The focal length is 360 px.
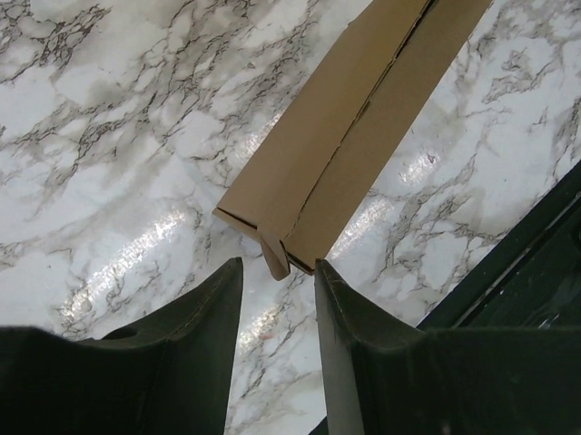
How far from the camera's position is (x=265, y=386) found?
0.30 meters

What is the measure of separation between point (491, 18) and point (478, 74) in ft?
0.19

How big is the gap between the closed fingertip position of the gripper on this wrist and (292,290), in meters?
0.16

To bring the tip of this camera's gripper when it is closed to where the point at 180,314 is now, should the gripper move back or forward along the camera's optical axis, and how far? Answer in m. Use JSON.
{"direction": "back", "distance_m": 0.062}

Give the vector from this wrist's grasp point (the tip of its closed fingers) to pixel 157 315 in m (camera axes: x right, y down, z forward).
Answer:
(-0.027, 0.004, -0.062)

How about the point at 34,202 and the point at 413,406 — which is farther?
the point at 34,202

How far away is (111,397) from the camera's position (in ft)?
0.16

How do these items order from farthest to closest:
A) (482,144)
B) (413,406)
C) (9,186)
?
(482,144) → (9,186) → (413,406)

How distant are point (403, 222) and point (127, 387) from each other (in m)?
0.30

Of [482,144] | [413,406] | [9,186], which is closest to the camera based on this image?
[413,406]

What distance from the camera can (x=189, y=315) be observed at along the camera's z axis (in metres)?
0.09

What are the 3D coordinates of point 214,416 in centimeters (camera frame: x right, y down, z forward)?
(-2.1, 5.2, 9.3)

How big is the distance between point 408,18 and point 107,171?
23.8cm

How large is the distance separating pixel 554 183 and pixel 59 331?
0.47 metres

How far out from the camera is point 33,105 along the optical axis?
0.27m

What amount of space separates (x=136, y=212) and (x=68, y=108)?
0.314ft

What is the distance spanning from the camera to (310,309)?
0.31 metres

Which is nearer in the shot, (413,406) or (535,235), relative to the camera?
(413,406)

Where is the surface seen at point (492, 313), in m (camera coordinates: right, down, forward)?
(0.196, 0.090, 0.346)

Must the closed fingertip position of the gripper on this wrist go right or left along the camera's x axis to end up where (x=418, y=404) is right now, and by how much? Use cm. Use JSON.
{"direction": "right", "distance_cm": 1.9}

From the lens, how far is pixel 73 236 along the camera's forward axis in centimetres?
27.5

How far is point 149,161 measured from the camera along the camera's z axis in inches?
11.25

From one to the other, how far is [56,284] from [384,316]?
279 mm

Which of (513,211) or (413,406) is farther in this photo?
(513,211)

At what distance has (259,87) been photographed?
0.992ft

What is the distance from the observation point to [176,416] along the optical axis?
0.07m

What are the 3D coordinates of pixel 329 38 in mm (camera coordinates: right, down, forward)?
(32, -163, 314)
